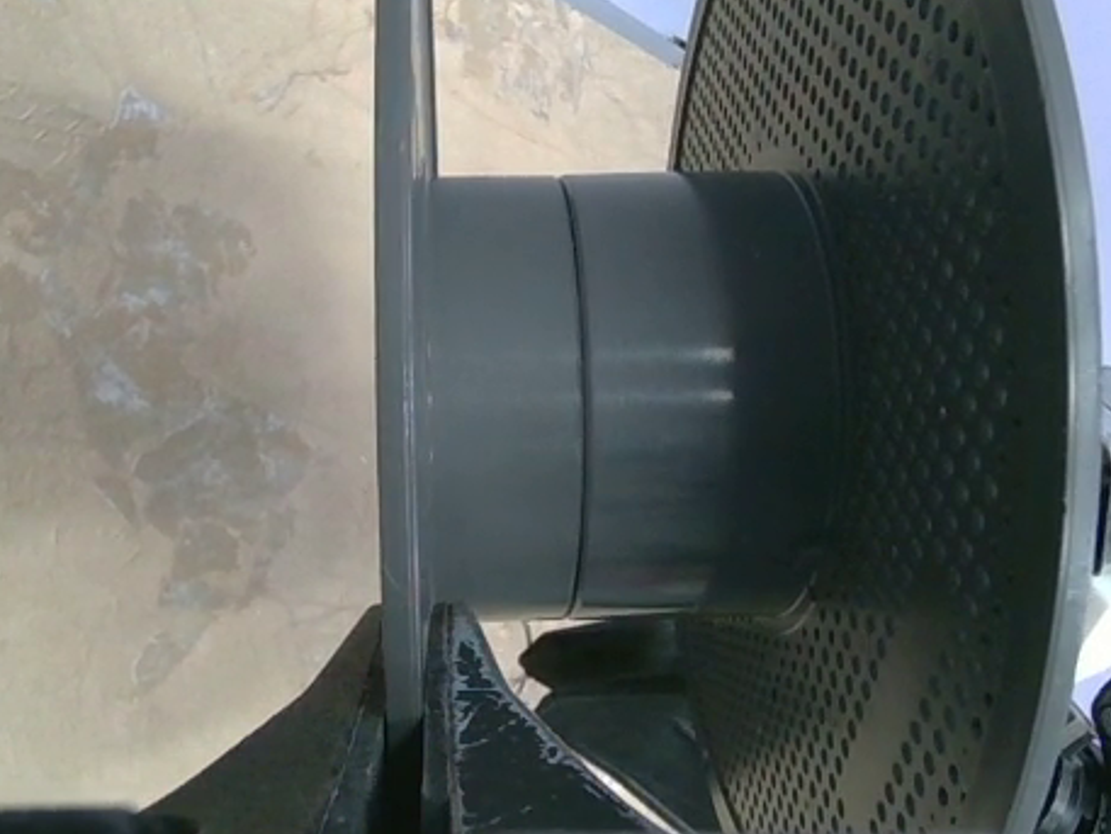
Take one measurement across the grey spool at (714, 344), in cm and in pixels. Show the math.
True size ≈ 7.3 cm
Edges: (380, 344), (1095, 344)
Size in the image = 1095 − 380 = 715 px
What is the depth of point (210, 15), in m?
0.397
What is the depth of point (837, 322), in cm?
15.9
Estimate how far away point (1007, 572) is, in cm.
11.8
